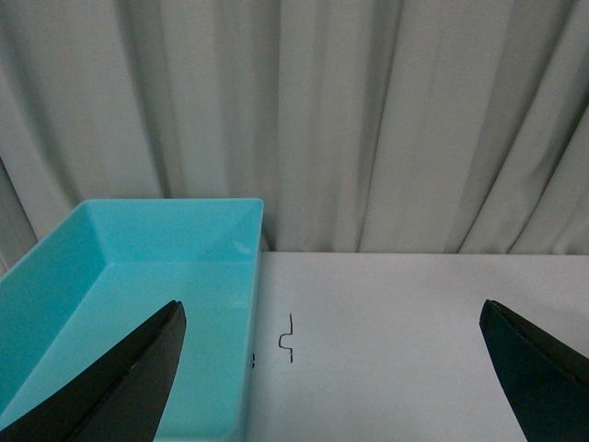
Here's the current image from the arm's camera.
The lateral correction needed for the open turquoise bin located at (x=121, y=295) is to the left.
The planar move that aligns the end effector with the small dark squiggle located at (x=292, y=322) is eleven millimetres to the left and two hundred fifty-four millimetres down.
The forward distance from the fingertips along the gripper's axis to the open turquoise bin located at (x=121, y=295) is two hundred eighty-nine millimetres.
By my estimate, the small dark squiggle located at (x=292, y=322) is four hundred forty-five millimetres from the camera.
